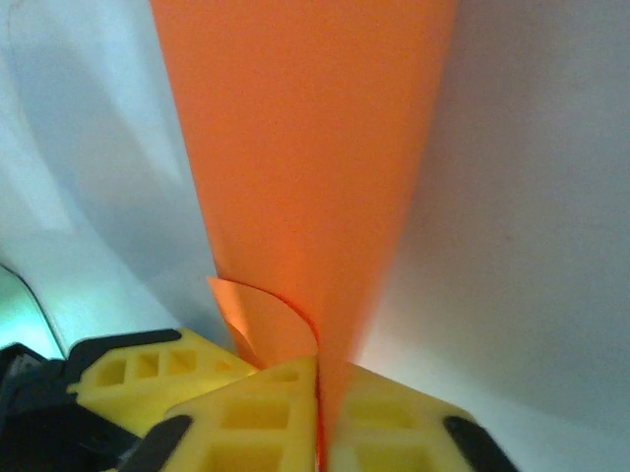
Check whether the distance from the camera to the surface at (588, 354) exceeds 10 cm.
No.
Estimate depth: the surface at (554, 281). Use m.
0.070 m.
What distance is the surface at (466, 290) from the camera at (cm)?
8.2 cm.
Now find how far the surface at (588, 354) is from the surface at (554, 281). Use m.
0.015 m.
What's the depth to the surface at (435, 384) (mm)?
98 mm.
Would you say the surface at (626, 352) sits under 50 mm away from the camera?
No.
